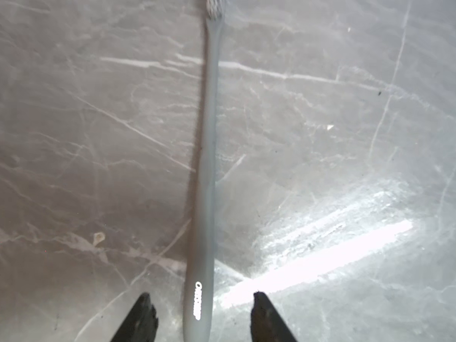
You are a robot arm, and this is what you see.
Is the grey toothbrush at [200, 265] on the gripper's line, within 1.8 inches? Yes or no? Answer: yes
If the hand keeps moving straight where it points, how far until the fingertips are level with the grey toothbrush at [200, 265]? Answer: about 3.8 centimeters
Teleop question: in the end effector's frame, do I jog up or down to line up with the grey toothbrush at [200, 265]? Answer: down
